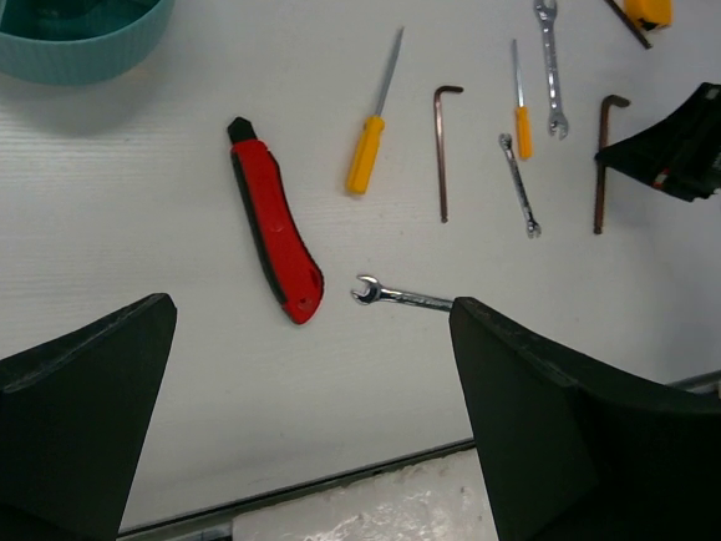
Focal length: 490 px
From the lens, the knife at pixel (275, 232) is about 35.6 centimetres away.
In the photo, the knife at pixel (275, 232) is found to the left of the gripper.
